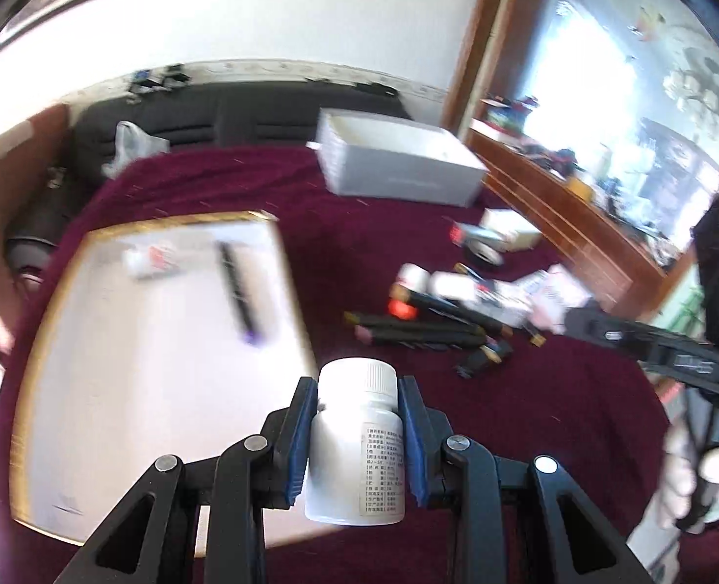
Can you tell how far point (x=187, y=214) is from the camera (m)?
0.365 metres
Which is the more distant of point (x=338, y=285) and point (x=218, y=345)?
point (x=338, y=285)
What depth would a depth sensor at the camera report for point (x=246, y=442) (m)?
0.072 metres
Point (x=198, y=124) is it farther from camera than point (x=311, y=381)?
yes
